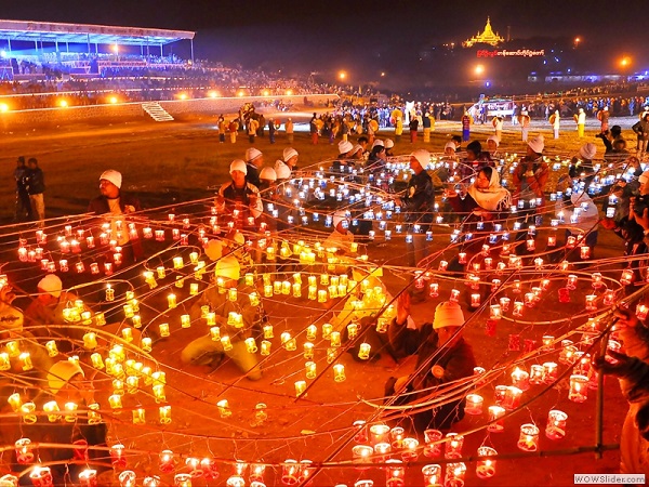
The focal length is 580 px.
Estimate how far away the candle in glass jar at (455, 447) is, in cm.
408.2
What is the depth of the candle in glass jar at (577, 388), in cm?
423.4
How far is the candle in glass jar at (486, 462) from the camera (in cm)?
403.1
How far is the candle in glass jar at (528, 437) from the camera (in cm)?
376.2
